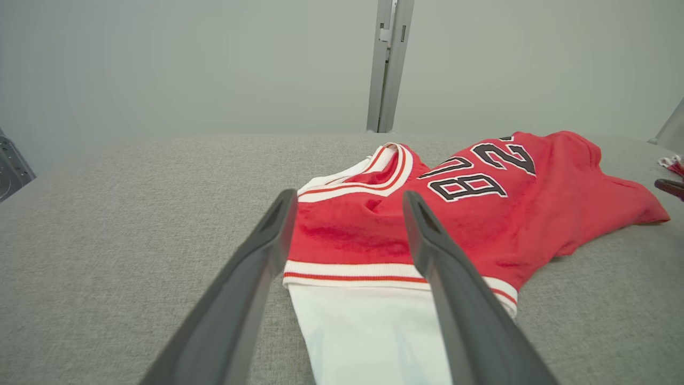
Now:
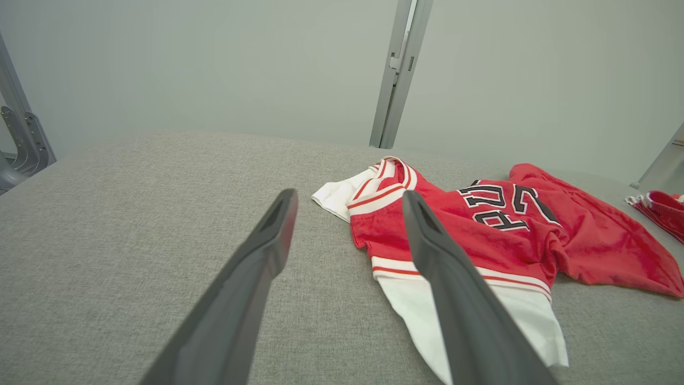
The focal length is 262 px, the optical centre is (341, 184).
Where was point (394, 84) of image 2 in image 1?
[387, 60]
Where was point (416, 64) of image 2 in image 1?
[408, 34]
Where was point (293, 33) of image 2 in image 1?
[268, 15]
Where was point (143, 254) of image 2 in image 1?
[99, 305]
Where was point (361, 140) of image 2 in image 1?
[357, 126]
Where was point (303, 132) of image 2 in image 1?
[293, 123]
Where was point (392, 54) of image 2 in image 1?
[381, 25]
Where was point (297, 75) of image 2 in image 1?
[279, 61]
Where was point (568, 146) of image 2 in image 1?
[581, 107]
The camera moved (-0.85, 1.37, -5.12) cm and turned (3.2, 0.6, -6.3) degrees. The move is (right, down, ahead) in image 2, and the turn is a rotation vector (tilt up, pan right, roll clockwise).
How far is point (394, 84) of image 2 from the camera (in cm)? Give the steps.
Match in image 1: (387, 60)
Lens distortion: small
Corrected for the turn = (387, 60) rotated by (-3.2, -0.6, 6.3) degrees = (395, 83)
Shift in x = 395 − 394 = 1 px, too small to triangulate
Estimated depth ≈ 70.7 cm
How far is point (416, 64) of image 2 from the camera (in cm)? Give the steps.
Match in image 1: (408, 34)
Lens distortion: small
Corrected for the turn = (408, 34) rotated by (-3.2, -0.6, 6.3) degrees = (418, 61)
Shift in y = 61 − 64 = -3 px, too small to triangulate
Estimated depth ≈ 67.0 cm
